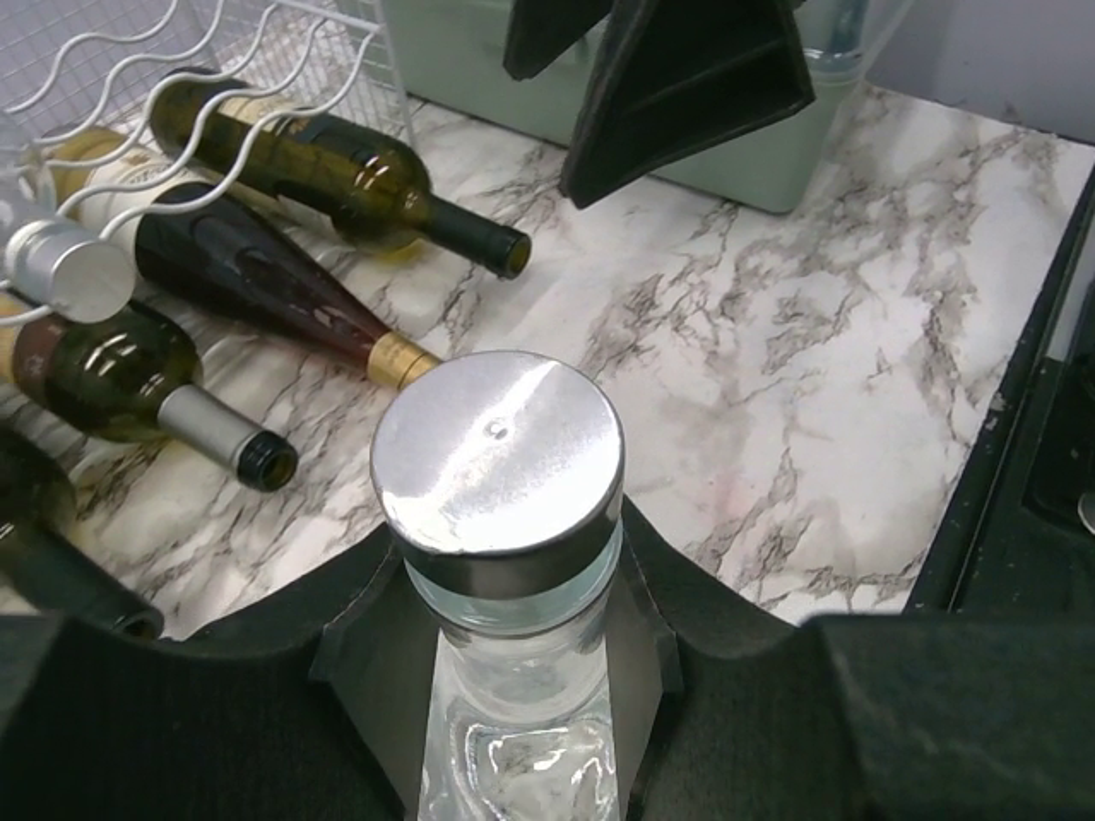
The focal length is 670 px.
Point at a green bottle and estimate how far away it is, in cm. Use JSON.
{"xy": [120, 377], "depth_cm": 32.9}
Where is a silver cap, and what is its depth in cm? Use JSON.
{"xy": [500, 452], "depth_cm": 8.5}
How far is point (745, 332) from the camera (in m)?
0.412
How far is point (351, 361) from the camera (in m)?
0.371
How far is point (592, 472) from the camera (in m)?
0.084
